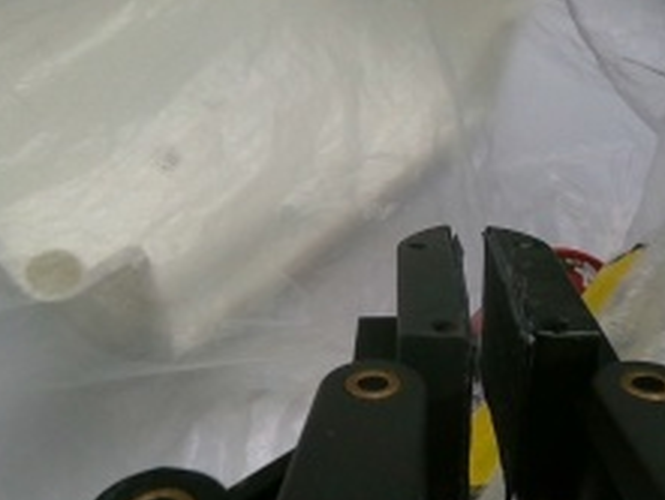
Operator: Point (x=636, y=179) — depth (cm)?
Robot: ~40.9 centimeters
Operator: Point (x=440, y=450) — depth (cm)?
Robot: ~7.8 centimeters
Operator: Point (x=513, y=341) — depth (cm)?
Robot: ~8.0 centimeters
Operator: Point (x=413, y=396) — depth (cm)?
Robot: ~6.9 centimeters
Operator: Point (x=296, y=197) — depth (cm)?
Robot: ~34.3 centimeters
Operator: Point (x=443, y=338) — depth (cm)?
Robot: ~7.8 centimeters
